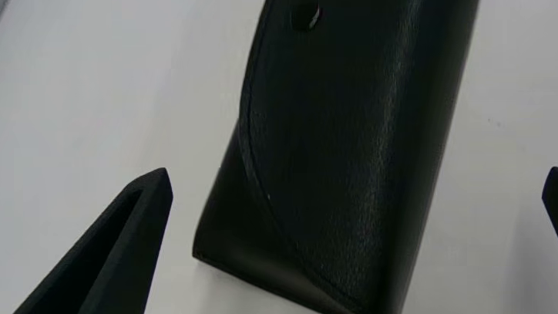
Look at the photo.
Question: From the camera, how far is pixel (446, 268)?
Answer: 16.3 centimetres

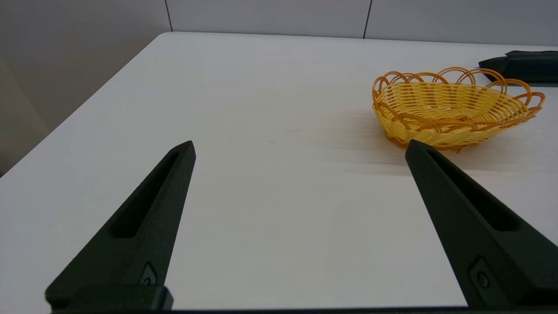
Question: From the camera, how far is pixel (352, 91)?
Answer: 41.0 centimetres

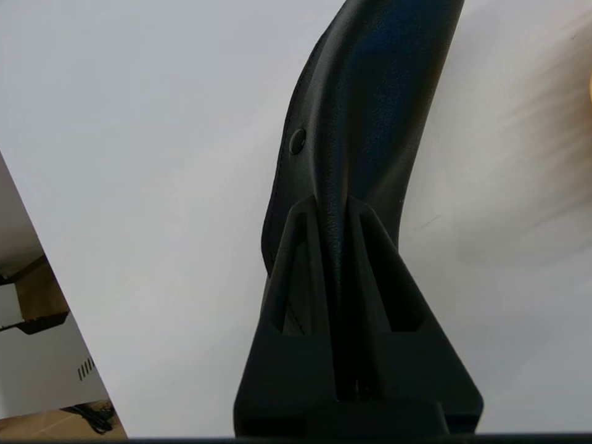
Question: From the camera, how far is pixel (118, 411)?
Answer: 31.1 centimetres

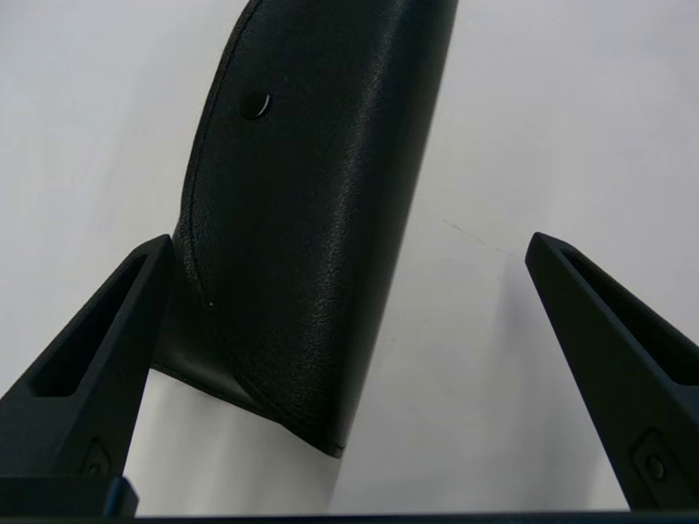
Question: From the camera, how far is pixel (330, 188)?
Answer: 12.8 centimetres

